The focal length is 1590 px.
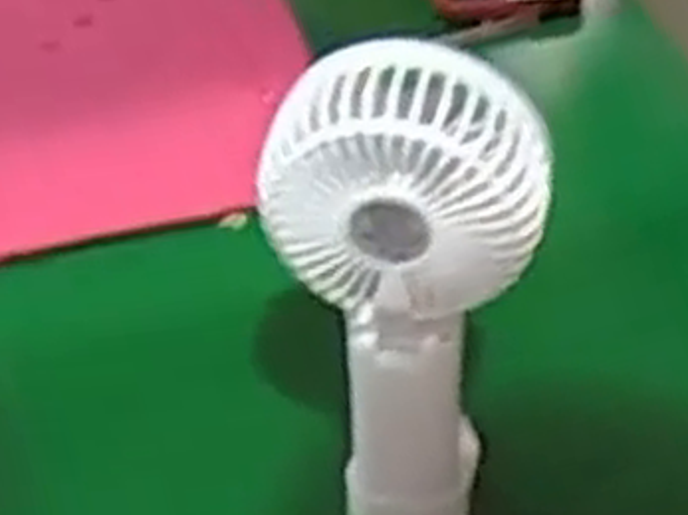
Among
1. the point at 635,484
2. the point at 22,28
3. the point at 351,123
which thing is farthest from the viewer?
the point at 22,28

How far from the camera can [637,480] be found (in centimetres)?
62.3

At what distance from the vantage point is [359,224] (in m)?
0.480

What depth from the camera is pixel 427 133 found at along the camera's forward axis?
1.511ft

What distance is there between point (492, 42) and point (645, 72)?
0.110m

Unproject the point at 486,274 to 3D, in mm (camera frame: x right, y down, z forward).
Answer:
(44, 5, 492)

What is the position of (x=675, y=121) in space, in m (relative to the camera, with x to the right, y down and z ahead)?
(0.179, -0.073, 0.869)

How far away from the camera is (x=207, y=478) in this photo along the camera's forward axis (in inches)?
24.82

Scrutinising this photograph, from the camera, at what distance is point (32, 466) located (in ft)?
2.065

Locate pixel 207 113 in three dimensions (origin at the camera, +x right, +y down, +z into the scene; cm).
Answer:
(-6.7, -7.1, 79.1)

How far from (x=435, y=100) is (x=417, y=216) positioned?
3.5 cm

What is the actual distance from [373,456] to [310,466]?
2.65 inches

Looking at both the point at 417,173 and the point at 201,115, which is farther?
the point at 201,115

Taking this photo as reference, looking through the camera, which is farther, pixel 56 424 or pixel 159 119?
pixel 159 119

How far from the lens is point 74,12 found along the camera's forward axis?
2.874ft

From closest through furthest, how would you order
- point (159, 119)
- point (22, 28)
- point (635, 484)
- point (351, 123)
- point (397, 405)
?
point (351, 123) < point (397, 405) < point (635, 484) < point (159, 119) < point (22, 28)

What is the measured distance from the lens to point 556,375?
701 mm

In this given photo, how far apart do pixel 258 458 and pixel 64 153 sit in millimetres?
226

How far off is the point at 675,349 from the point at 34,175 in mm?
320

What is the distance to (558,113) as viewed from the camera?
0.864m

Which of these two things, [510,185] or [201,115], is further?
[201,115]

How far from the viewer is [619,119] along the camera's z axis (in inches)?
33.99

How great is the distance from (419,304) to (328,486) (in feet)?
0.466
